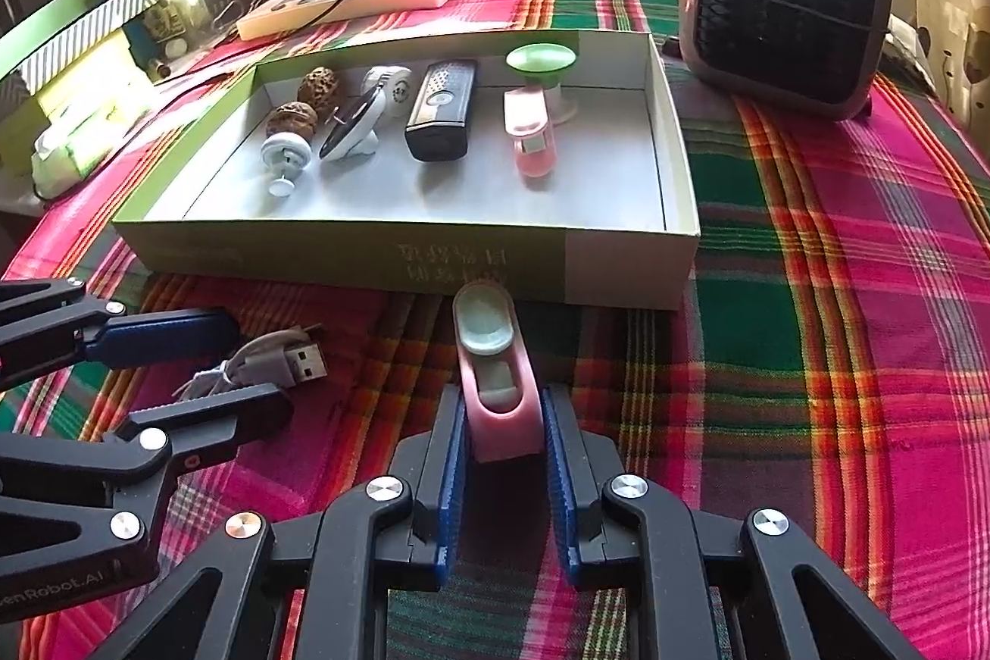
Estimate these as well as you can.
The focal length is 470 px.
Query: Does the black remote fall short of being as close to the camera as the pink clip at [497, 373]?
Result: yes
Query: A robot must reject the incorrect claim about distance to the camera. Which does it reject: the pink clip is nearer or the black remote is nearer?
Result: the black remote is nearer
